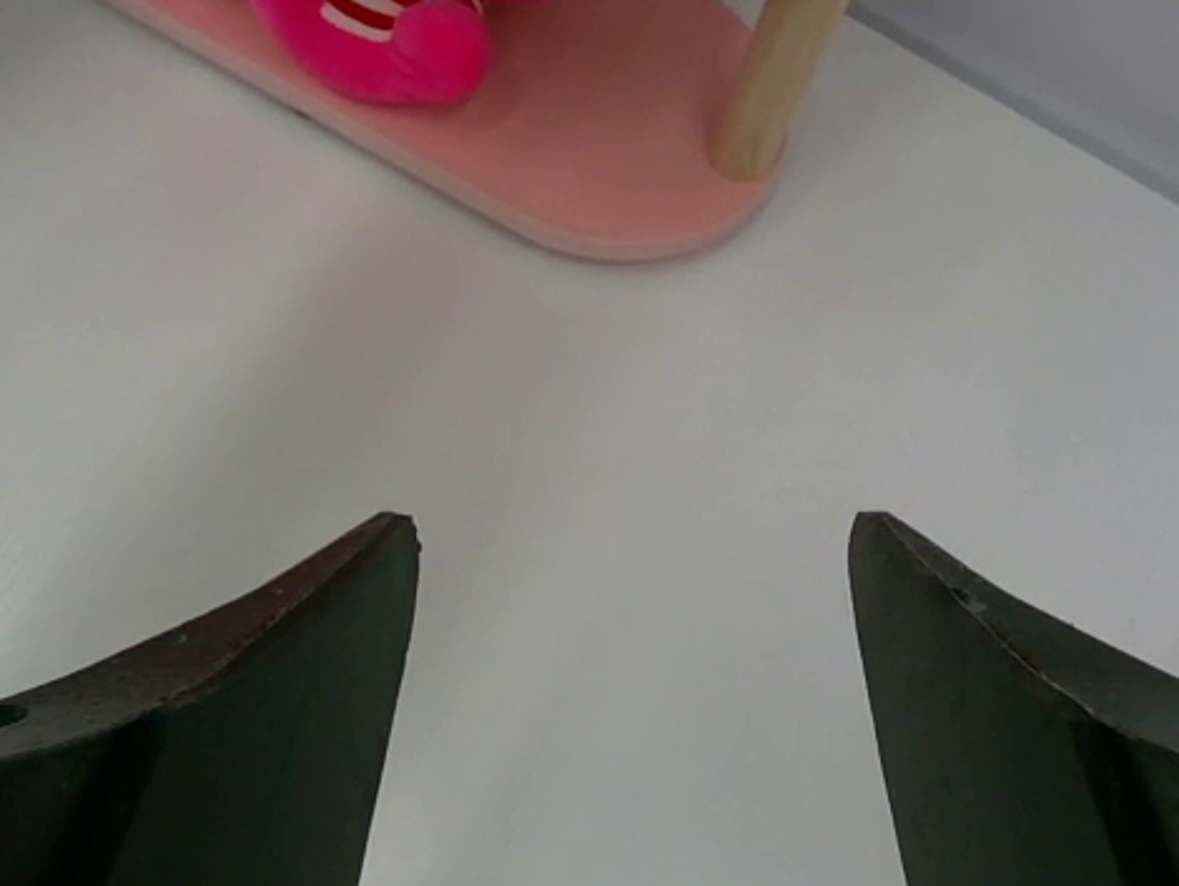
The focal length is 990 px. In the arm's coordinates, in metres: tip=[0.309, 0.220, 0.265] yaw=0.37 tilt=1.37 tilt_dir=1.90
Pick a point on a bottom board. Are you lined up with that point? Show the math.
Bottom board: pixel (575, 149)
Where the gripper would land, going straight down: (509, 764)
Offset right in the image: about 0.009 m
Offset up in the image: about 0.264 m
Image right, in the arm's axes = (cos(yaw), sin(yaw)) = (cos(0.37), sin(0.37)) = (0.932, 0.362)
Image up, in the arm's axes = (-sin(yaw), cos(yaw)) = (-0.362, 0.932)
Move = offset right * image right + offset up * image up = 0.009 * (0.932, 0.362) + 0.264 * (-0.362, 0.932) = (-0.087, 0.249) m
New position = tip + move = (0.309, 0.220) + (-0.087, 0.249) = (0.222, 0.469) m
Length of the move = sqrt((-0.087)^2 + 0.249^2) = 0.264 m
Lined up (within 0.02 m)? 0.264 >= 0.02, so no
